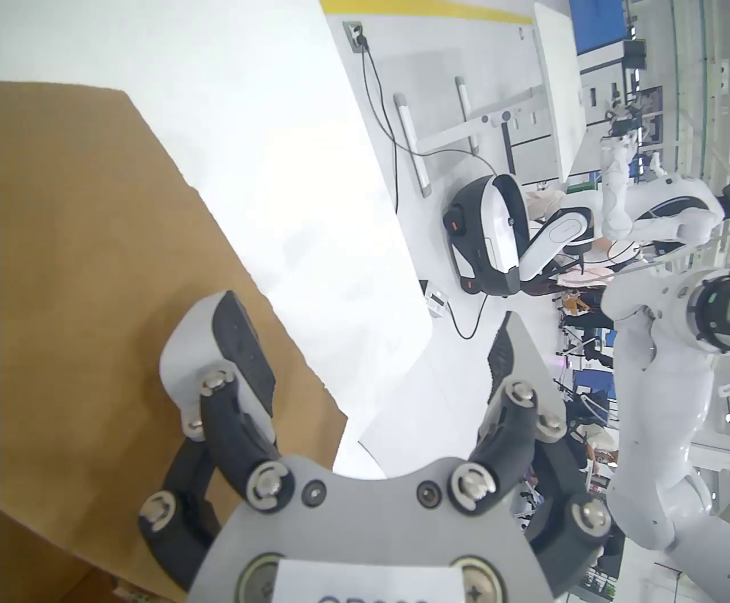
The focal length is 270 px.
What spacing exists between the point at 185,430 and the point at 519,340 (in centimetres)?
11.7

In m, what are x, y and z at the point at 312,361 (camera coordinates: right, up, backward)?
(-0.069, -0.068, -0.312)

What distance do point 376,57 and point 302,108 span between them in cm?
129.9

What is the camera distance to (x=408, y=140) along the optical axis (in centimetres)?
130.6

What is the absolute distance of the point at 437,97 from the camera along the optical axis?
1.546m

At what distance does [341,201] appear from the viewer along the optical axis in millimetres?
325

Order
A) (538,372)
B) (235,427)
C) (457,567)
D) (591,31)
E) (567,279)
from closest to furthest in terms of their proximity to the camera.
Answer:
1. (457,567)
2. (235,427)
3. (538,372)
4. (567,279)
5. (591,31)

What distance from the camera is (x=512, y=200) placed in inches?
62.76

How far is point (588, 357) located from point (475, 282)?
4167 mm

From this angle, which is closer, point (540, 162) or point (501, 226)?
point (501, 226)

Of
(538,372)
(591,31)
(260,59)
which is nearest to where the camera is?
(538,372)

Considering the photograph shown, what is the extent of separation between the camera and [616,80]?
164.9 cm

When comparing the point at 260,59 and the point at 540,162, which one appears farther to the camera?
the point at 540,162

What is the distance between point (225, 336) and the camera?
0.091 metres

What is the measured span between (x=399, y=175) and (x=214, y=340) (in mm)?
1379

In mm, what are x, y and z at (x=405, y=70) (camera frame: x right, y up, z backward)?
(164, 1174, -1335)

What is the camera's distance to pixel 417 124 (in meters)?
1.410

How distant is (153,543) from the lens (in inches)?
2.21

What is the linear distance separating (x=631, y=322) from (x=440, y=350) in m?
1.450

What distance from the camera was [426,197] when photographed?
1.469m

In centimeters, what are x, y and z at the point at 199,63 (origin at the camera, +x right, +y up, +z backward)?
(-14.0, 19.2, -20.5)

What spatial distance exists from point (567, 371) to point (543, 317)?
6.272 feet

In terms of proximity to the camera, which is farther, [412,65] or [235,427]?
[412,65]
